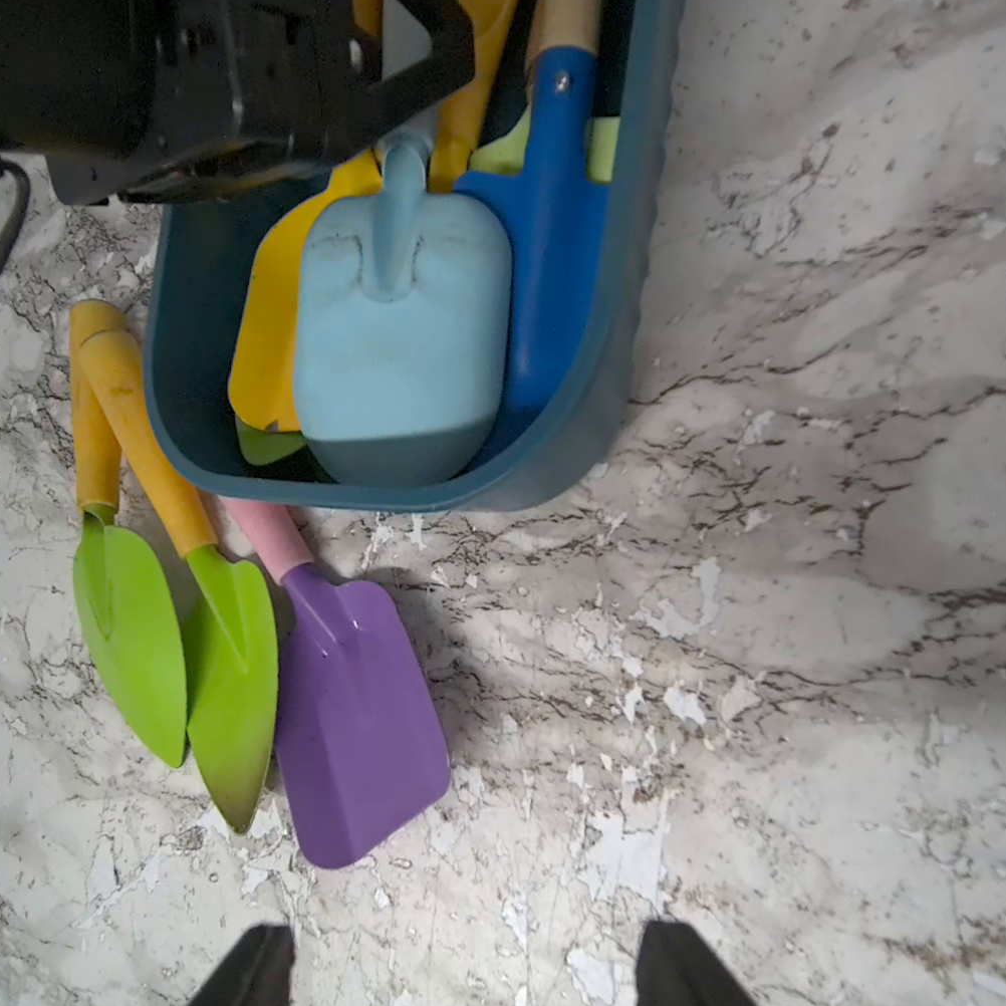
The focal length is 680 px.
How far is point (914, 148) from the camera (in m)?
0.19
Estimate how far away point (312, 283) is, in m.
0.22
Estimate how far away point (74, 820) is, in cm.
33.1
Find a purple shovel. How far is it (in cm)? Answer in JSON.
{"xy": [358, 730], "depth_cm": 24.5}
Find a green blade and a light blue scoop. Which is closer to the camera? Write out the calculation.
Green blade: at (124, 604), depth ≈ 28.9 cm
Light blue scoop: at (406, 253), depth ≈ 20.5 cm
Compare the depths: 20.5 < 28.9
Closer: light blue scoop
